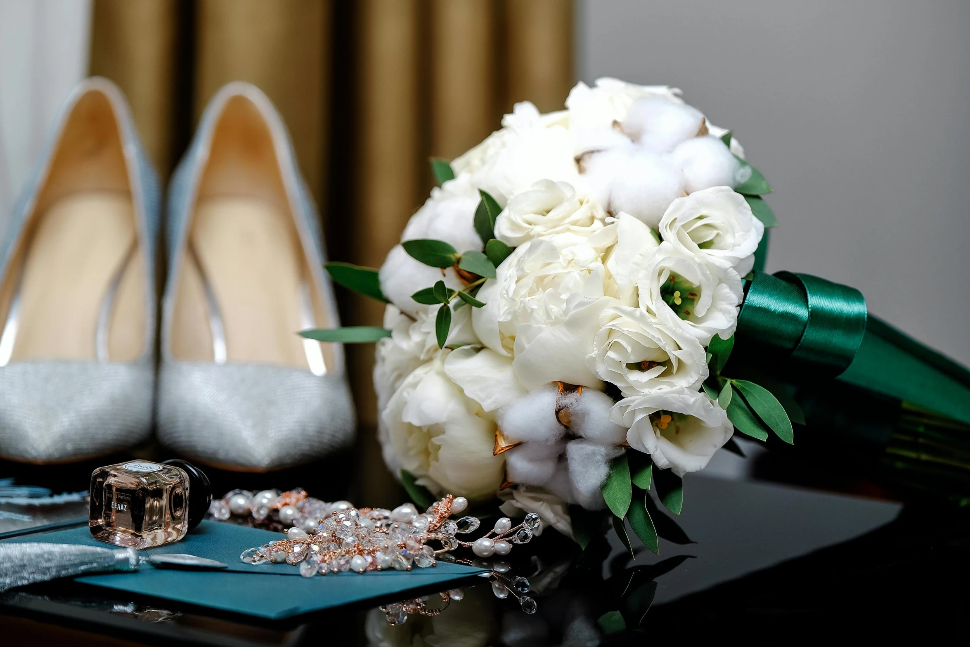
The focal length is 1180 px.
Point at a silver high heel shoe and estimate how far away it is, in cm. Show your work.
Position in the image: (247, 301)
Edges: (233, 85), (259, 470)
Apparent size = sqrt((259 - 233)**2 + (470 - 85)**2) = 386 px
Real size ~ 16.3 cm
Distance = focal length * real size / apparent size = 1180 * 16.3 / 386 = 49.8 cm
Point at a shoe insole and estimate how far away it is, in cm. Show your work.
Position in the image: (244, 286)
Edges: (228, 197), (259, 362)
Apparent size = sqrt((259 - 228)**2 + (362 - 197)**2) = 168 px
Real size ~ 7.3 cm
Distance = focal length * real size / apparent size = 1180 * 7.3 / 168 = 51.3 cm
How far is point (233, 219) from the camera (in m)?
0.53
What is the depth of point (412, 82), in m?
0.58
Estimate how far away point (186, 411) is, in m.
0.41
